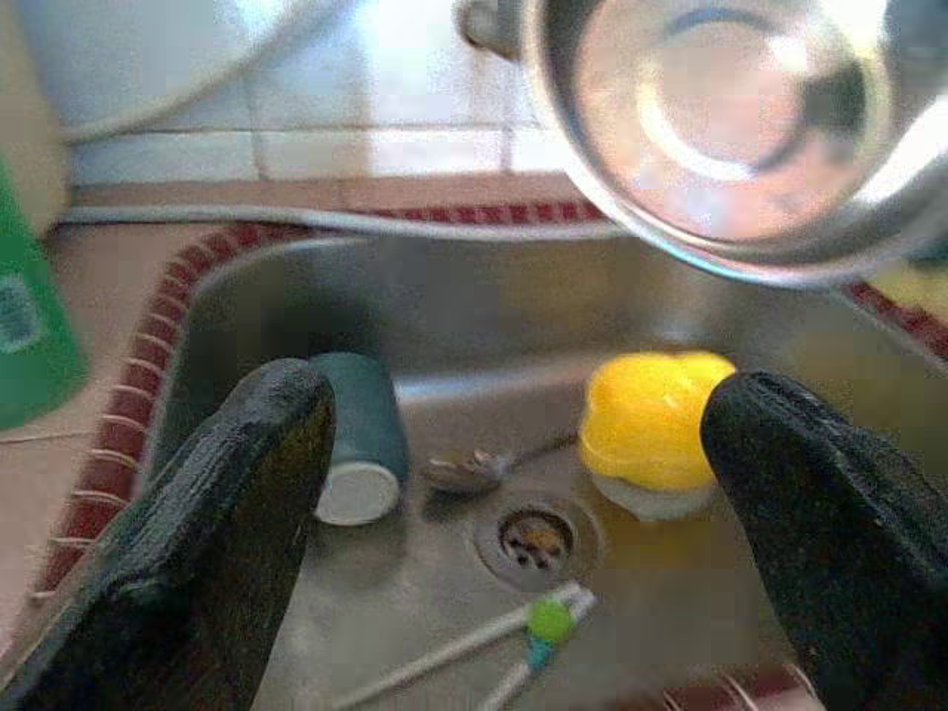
What depth would a depth sensor at the camera report for the drain at (538,541)?
Options: 16.6 cm | 39.6 cm | 25.6 cm
Answer:
39.6 cm
Am I right that the drain at (538,541) is wider than 4 cm?
Options: Yes | No
Answer:
Yes
